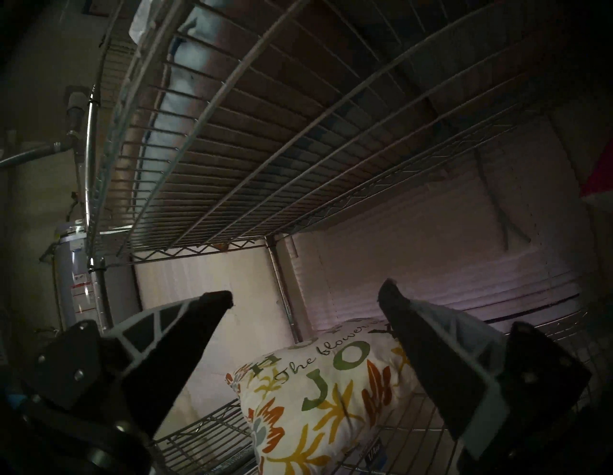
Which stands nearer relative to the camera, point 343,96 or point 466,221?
point 343,96

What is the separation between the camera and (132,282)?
6.086 feet

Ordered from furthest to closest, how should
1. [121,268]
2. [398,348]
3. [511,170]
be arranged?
[121,268] → [511,170] → [398,348]

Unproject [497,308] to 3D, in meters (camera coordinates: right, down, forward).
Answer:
(0.445, 0.174, 0.467)

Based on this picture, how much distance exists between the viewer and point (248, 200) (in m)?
0.360

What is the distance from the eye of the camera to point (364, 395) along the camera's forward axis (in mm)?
234

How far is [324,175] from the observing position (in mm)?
360

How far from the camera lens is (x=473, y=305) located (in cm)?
50.1

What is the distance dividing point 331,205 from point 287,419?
0.423m

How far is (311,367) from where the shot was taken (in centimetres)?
29.4

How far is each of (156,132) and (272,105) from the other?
9.3 centimetres

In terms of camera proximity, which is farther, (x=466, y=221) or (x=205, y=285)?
(x=205, y=285)

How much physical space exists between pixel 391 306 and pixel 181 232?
40.6 cm

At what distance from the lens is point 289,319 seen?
645 millimetres

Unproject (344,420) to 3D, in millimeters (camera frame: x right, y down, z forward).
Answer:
(43, 192, 213)

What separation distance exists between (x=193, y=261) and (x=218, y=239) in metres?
0.788

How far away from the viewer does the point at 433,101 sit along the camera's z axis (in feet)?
0.791

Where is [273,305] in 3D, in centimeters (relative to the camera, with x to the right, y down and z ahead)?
(-10.4, 25.8, 81.2)

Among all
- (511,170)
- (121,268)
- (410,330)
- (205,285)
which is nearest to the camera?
(410,330)

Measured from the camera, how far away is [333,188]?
43.3cm

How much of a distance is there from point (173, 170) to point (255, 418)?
293 millimetres

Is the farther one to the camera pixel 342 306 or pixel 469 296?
pixel 342 306

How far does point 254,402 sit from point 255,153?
0.309 m
